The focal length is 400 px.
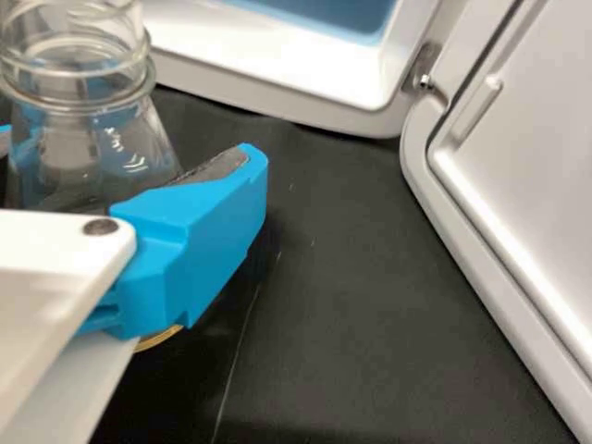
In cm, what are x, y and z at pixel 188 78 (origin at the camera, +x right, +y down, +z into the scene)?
(-6.9, -9.6, 26.8)

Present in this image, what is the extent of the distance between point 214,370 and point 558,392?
15.5 cm

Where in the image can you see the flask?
(73,120)

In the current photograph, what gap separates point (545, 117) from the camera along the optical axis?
18.1 centimetres

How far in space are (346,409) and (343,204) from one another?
118 mm

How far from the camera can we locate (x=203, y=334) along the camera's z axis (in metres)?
0.176

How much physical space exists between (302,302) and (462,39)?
16.2 centimetres

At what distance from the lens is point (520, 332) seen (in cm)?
19.9

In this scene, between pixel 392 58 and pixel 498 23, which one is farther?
pixel 392 58

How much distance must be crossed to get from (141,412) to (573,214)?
0.632ft

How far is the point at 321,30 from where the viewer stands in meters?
0.321

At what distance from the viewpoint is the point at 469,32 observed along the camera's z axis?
0.690ft

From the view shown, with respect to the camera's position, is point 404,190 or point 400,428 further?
point 404,190

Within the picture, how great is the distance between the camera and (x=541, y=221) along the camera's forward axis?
18.7cm

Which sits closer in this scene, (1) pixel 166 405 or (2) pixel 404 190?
(1) pixel 166 405

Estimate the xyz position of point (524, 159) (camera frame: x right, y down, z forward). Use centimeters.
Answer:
(11.0, -3.0, 19.2)

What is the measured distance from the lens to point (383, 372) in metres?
0.186

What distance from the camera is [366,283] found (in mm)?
215
